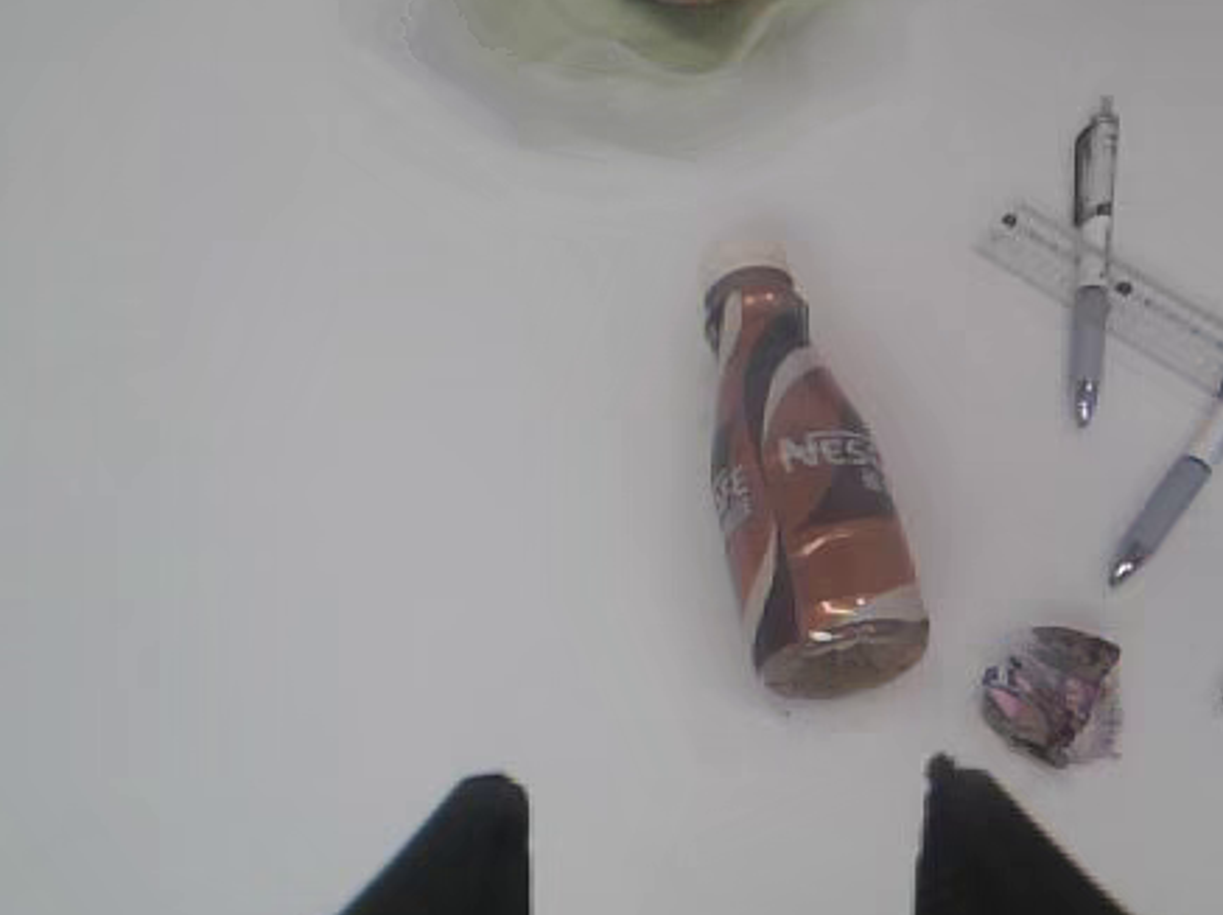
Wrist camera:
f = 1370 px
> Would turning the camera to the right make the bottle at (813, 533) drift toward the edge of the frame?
No
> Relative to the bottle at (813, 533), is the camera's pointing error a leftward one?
Yes
